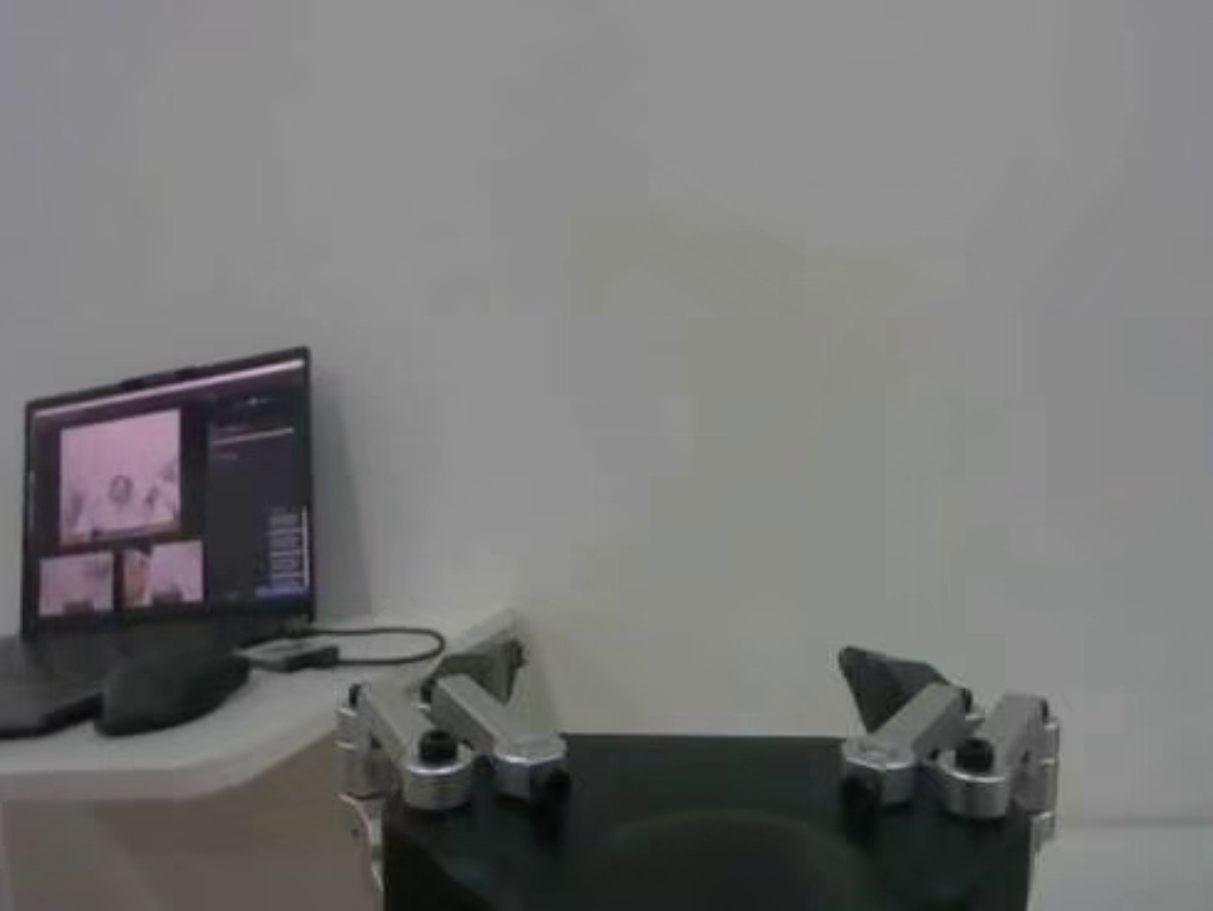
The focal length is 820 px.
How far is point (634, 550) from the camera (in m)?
0.68
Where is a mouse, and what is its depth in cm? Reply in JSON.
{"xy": [167, 686], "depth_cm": 46.0}
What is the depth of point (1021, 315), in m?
0.61
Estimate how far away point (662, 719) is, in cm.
66.9
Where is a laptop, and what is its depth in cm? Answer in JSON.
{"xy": [167, 498], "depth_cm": 75.6}
